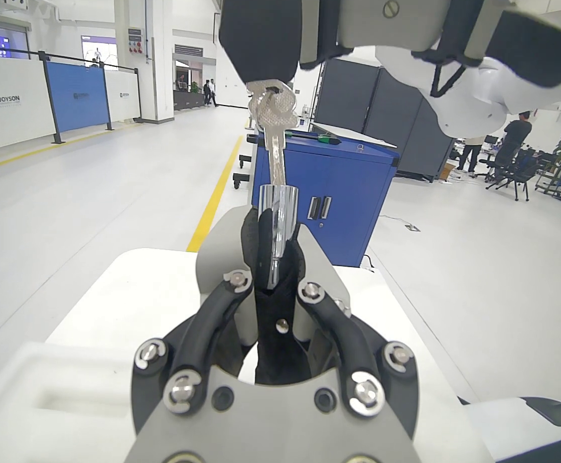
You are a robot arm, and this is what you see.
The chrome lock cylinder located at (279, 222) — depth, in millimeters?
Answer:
113 mm
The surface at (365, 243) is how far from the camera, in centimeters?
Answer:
125.0 cm
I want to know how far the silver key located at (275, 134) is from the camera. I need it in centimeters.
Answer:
12.3 cm
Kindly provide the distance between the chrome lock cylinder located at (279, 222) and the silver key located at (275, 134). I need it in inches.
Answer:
1.8 in
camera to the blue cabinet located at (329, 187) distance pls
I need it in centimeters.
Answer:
107.8 cm
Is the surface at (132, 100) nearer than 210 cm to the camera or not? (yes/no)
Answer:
no
